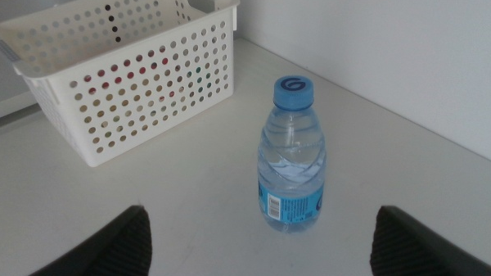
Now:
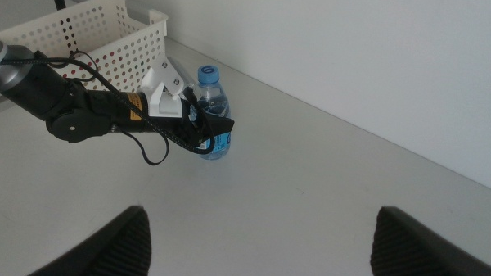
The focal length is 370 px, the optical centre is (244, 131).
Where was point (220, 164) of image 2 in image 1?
[303, 243]
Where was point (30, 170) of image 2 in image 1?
[19, 219]
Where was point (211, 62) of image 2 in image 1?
[299, 72]
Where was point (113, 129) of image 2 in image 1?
moved
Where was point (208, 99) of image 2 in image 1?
[290, 136]
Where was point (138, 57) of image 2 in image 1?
[192, 59]
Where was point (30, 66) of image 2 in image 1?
moved
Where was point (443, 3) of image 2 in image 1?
out of view
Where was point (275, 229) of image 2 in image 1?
out of view
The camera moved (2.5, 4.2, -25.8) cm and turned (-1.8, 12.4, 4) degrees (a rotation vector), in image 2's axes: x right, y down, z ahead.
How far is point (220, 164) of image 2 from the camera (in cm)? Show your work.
Match in image 1: (303, 243)
Lens distortion: small
With the camera's turn undone = (303, 243) rotated by (1.8, -12.4, -4) degrees = (229, 228)
Shift in y = 228 - 164 = 64 px
Pixels from centre = 228 - 131 = 97 px
Depth = (focal length × move down - pixels from centre × move ahead) / shift = (370 × 4.2 - 97 × (-25.8)) / 64 = (1554 - (-2502.6)) / 64 = 4056.6 / 64 = 63.4 cm
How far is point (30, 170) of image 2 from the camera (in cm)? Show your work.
Match in image 1: (19, 219)
Lens distortion: small
With the camera's turn undone = (19, 219) rotated by (1.8, -12.4, -4) degrees = (-99, 242)
Shift in x = -99 - 30 = -129 px
Pixels from centre = -99 - 244 = -343 px
Depth = (focal length × move right - pixels from centre × move ahead) / shift = (370 × 2.5 - (-343) × (-25.8)) / (-129) = (925 - 8849.4) / (-129) = -7924.4 / (-129) = 61.4 cm
